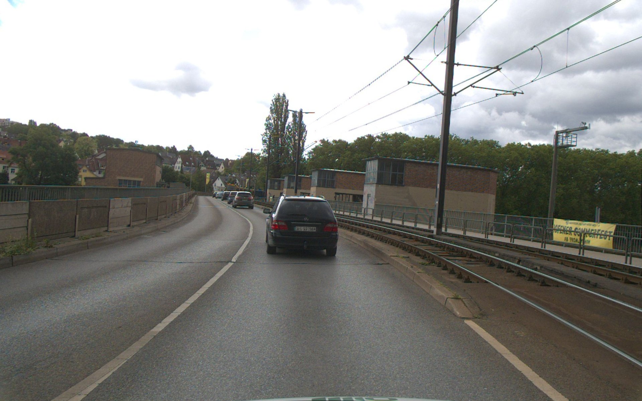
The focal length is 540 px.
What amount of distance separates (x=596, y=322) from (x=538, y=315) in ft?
2.20

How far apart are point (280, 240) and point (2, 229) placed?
18.4ft

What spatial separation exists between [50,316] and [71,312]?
22 cm

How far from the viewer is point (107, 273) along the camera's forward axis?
9615mm

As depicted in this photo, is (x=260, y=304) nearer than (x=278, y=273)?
Yes

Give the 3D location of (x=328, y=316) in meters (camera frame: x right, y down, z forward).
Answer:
(0.03, 1.45, 6.85)

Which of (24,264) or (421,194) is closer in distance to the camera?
(24,264)

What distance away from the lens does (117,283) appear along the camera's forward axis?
8891 mm

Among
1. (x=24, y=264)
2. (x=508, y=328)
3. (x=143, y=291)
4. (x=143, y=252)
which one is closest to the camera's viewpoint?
(x=508, y=328)

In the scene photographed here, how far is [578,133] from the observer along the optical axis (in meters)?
54.3

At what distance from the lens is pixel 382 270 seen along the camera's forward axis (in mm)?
11140

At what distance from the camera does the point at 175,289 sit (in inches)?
328

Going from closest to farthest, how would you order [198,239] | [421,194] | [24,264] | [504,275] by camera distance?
[24,264], [504,275], [198,239], [421,194]

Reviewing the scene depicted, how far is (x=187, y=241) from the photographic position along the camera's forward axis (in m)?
15.4

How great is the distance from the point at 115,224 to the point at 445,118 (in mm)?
12679

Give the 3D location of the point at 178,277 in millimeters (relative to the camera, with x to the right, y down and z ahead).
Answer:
(-2556, 1334, 9353)

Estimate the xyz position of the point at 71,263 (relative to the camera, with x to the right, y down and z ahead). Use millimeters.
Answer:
(-4962, 1228, 10520)

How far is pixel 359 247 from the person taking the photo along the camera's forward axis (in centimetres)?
1572

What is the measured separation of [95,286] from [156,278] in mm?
1122

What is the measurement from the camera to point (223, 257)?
12.3 meters

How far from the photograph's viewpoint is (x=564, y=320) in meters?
6.58

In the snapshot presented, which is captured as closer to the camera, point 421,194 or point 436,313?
point 436,313

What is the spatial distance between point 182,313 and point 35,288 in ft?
8.83
